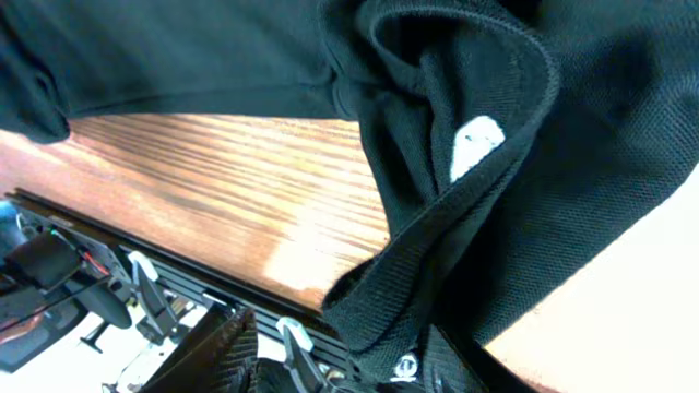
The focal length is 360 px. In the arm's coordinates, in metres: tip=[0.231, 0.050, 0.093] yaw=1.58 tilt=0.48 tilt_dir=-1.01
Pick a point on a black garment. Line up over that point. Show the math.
Black garment: at (573, 69)
Going straight down, the gripper lands at: (421, 174)
Offset right in the image: about 0.041 m
Offset up in the image: about 0.048 m
Image right, in the arm's axes = (cos(yaw), sin(yaw)) = (cos(1.58), sin(1.58)) = (-0.009, 1.000)
Image up, in the arm's axes = (-sin(yaw), cos(yaw)) = (-1.000, -0.009)
Move = offset right * image right + offset up * image up = 0.041 * (-0.009, 1.000) + 0.048 * (-1.000, -0.009) = (-0.048, 0.041) m
New position = tip + move = (0.231, 0.050) + (-0.048, 0.041) = (0.183, 0.091) m
Distance to move = sqrt((-0.048)^2 + 0.041^2) = 0.063 m
Lined up before the move (within 0.02 m)? 0.063 >= 0.02, so no
